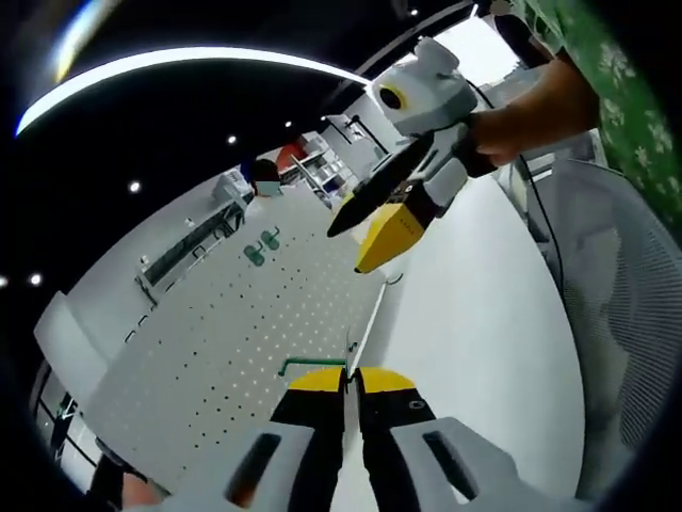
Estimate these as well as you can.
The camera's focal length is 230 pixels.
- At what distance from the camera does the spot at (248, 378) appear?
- Roughly 30.1 cm.
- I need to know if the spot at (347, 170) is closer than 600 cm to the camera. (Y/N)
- Y.
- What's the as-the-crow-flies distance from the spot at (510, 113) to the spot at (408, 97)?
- Roughly 11.0 cm.
